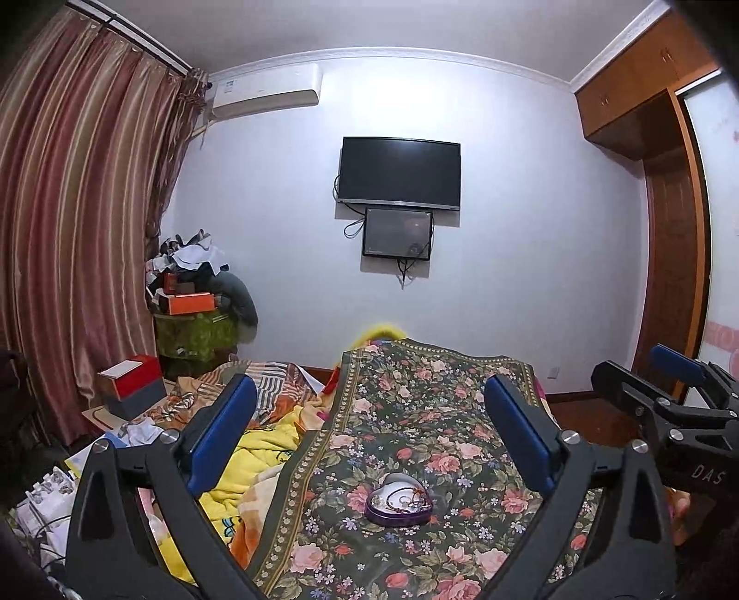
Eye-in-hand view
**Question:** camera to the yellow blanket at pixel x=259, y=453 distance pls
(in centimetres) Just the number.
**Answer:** 48.7

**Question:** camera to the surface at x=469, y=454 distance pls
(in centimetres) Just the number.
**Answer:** 45.2

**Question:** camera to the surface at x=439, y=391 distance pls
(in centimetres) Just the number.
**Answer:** 82.1

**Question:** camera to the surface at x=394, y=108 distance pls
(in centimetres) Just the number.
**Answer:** 151.8

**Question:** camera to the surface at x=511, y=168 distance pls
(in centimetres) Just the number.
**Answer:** 150.4

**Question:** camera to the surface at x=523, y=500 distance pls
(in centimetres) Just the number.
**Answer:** 32.7

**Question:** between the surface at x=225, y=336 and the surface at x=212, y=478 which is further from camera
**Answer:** surface at x=225, y=336

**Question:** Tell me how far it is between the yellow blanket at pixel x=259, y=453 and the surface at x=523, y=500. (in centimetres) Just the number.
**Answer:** 50.6

